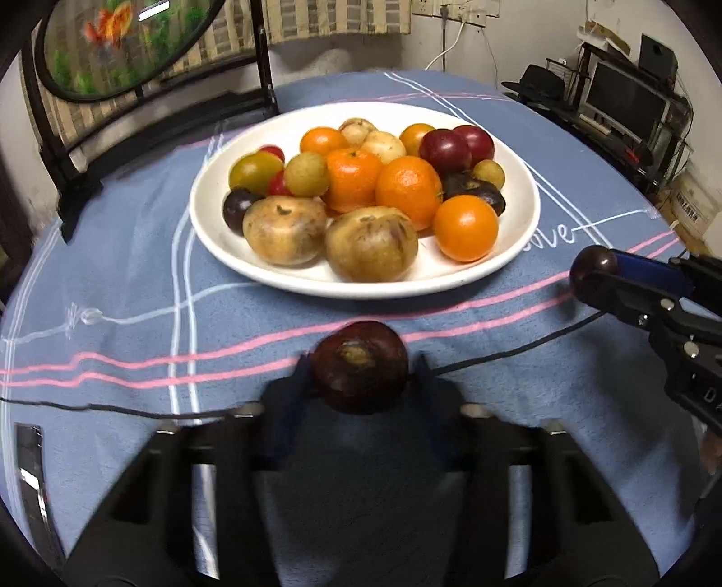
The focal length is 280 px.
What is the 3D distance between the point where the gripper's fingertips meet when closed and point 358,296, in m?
0.037

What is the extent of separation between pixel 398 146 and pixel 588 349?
186 millimetres

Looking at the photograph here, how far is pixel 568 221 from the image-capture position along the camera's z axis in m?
0.177

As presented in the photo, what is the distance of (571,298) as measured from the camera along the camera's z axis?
0.140 m

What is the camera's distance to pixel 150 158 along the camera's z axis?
0.295m

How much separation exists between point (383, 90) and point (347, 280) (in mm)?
367

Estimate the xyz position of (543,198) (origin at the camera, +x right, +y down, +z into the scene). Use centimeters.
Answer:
(16.0, -7.7, 19.5)

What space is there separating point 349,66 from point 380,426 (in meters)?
1.076

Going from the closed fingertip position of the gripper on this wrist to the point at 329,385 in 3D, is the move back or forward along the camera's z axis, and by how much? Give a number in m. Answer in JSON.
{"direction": "back", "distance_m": 0.025}

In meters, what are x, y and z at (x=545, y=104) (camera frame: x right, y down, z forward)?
(0.702, -0.692, 0.704)

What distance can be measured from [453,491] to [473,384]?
52 millimetres

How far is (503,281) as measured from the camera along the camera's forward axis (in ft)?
0.497

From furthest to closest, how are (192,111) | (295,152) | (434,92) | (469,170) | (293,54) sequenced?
(293,54)
(434,92)
(192,111)
(295,152)
(469,170)

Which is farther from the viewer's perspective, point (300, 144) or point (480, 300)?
point (300, 144)

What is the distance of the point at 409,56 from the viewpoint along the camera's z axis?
2.507ft

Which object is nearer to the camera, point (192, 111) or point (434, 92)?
point (192, 111)

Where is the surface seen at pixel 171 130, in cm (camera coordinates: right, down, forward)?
(-25.4, -20.9, 26.3)

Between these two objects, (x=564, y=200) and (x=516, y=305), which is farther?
(x=564, y=200)

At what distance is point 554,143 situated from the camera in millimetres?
260

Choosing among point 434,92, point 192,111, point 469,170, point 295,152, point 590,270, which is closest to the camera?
point 590,270

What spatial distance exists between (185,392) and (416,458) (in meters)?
0.117

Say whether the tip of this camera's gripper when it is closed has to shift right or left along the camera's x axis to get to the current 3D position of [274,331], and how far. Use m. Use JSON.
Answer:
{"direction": "left", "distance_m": 0.044}

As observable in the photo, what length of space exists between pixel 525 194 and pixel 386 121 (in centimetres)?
16.7

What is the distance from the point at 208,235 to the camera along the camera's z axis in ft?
0.436

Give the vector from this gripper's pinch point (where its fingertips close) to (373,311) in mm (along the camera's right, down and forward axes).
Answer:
(7, -22, 12)

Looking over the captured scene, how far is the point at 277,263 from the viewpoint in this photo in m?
0.139

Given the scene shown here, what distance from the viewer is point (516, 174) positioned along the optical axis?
18.0 cm
